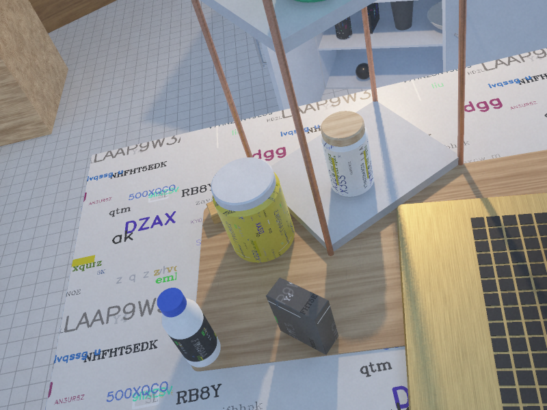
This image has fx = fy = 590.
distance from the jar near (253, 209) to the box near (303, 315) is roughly 5.9 inches
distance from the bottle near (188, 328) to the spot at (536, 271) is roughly 15.9 inches
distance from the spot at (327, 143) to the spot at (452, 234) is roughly 7.7 inches
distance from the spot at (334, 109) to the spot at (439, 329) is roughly 17.4 inches
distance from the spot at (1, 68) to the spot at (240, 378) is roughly 69.4 inches
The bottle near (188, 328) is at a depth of 25.8 inches.
